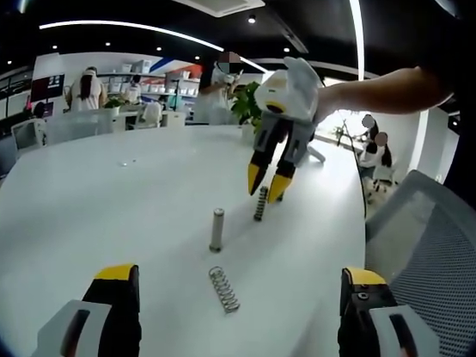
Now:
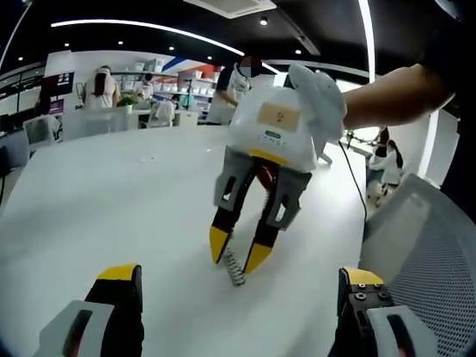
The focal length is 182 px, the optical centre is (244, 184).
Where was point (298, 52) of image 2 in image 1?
[286, 50]
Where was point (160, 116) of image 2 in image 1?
[147, 117]
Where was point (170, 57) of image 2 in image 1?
[158, 57]
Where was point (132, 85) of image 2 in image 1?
[120, 87]
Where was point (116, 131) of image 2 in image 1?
[103, 133]
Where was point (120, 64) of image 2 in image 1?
[107, 66]
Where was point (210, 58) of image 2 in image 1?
[197, 58]
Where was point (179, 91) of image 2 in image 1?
[166, 92]
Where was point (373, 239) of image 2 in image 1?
[375, 238]
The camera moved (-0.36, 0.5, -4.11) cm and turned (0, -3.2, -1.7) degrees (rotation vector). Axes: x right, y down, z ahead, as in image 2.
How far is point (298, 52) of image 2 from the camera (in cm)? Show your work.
Match in image 1: (286, 50)
Lens distortion: too large to triangulate
Depth by eye ≈ 377.7 cm
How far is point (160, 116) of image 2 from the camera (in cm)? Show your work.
Match in image 1: (147, 117)
Lens distortion: too large to triangulate
Depth by eye ≈ 241.4 cm
